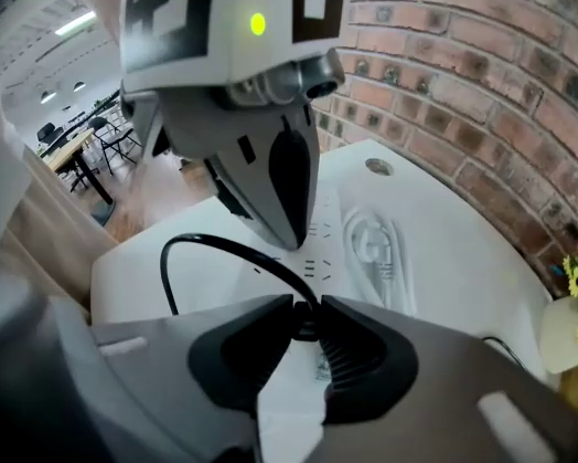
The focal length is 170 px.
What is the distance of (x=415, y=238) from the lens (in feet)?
0.611

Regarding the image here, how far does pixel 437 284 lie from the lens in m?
0.149

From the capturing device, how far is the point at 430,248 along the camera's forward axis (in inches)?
6.93

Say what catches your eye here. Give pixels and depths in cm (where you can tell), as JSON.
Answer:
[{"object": "black plug", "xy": [304, 325], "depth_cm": 8.8}, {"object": "brick wall", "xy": [485, 76]}]

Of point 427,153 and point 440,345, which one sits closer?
point 440,345

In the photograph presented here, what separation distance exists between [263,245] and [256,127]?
10.8cm

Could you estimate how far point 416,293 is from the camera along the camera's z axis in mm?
148

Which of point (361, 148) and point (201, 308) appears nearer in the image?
point (201, 308)

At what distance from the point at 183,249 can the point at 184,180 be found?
170.3 cm

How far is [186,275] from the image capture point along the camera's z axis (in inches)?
6.73

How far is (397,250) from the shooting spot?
12.5 cm

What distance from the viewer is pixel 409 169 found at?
0.894 ft

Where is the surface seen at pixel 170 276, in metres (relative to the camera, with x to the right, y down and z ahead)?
(-0.134, 0.053, 0.170)

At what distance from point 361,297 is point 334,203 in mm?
104

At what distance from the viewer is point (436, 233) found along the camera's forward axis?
0.187 metres

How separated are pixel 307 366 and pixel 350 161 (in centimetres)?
30.9

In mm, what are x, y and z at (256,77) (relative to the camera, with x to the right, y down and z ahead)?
(-17, -71, 59)
